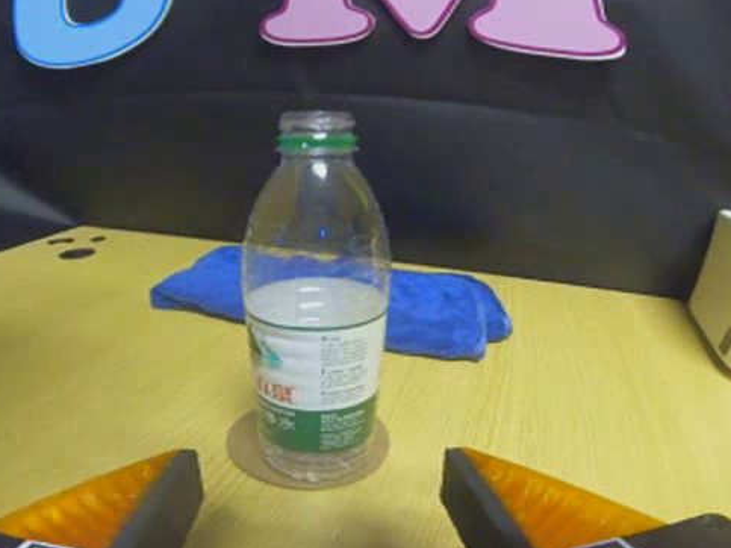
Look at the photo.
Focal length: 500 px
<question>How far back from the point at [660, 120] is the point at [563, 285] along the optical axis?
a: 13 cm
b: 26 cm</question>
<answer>a</answer>
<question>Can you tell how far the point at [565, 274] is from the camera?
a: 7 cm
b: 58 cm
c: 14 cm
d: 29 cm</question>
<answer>b</answer>
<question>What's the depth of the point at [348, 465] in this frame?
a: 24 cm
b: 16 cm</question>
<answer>a</answer>
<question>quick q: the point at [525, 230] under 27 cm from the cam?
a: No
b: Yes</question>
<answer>a</answer>
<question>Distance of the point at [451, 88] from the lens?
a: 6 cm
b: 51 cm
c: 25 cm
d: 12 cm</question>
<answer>b</answer>
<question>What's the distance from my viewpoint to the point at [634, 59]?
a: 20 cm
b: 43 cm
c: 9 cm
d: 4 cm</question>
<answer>b</answer>
